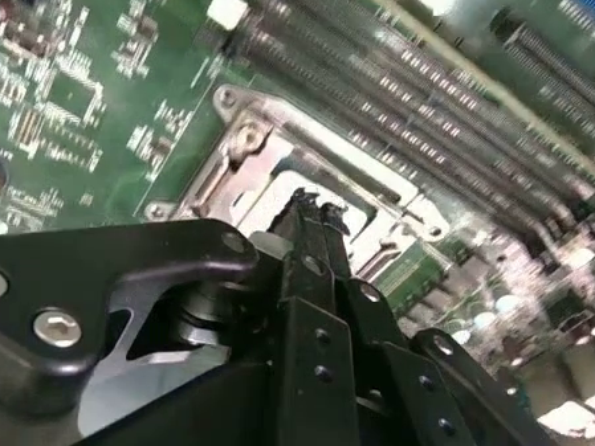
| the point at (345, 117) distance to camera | 7.1 in |
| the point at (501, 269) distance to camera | 8.6 in |
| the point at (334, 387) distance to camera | 3.1 in |
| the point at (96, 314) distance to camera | 2.9 in |
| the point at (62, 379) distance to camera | 2.5 in |
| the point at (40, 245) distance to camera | 3.1 in |
